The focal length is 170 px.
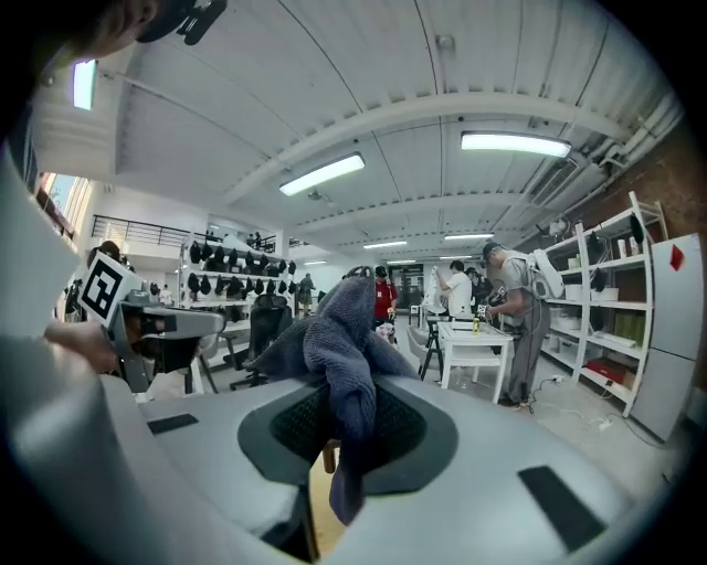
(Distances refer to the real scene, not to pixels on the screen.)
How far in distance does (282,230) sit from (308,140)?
2.539 meters

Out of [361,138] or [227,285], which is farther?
[227,285]

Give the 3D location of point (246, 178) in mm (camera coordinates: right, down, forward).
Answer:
(-1619, -1626, 2024)

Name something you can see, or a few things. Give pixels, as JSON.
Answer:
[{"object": "cloth", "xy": [339, 331]}]

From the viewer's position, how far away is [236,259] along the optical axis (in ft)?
7.457

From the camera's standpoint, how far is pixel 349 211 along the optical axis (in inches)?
137.61

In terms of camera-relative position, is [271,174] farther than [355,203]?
No

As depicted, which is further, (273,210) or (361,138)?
(273,210)

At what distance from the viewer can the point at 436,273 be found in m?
2.416

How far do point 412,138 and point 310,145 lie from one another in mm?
1164

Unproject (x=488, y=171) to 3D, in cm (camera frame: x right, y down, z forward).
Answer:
(201.2, -170.4, 180.5)

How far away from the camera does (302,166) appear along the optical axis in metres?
2.009

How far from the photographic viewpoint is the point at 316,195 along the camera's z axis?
219.7cm

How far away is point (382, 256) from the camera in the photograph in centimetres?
528.9

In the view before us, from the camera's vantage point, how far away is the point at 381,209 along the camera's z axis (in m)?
3.236

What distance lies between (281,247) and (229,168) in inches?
82.64

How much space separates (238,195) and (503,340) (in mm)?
3874

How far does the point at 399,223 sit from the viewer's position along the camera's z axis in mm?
4060
